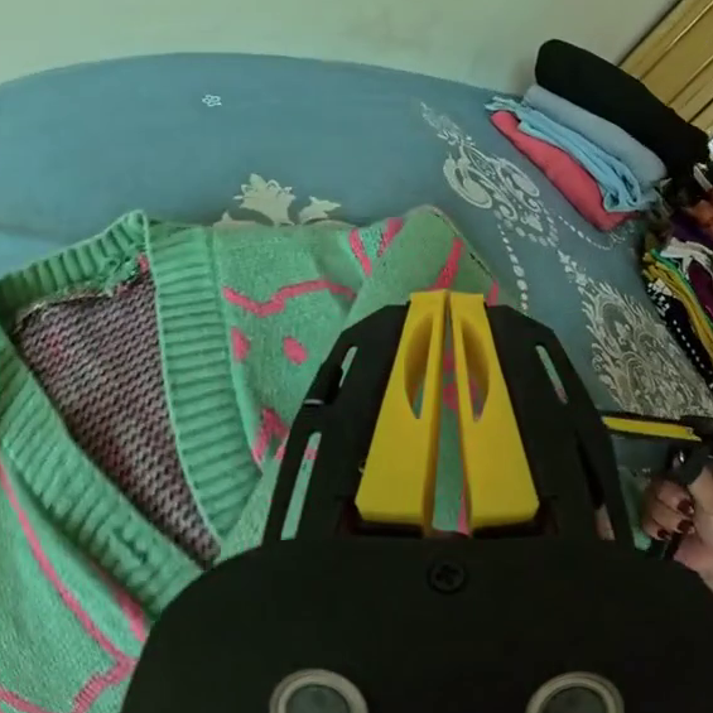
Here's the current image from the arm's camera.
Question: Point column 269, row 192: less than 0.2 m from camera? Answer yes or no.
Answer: No.

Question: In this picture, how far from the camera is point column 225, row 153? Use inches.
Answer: 13.4 in.

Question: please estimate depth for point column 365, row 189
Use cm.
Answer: 40.0 cm.

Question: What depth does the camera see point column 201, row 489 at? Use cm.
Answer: 22.7 cm.

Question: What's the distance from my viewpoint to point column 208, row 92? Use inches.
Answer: 14.4 in.

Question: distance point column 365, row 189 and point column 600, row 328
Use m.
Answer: 0.404 m.

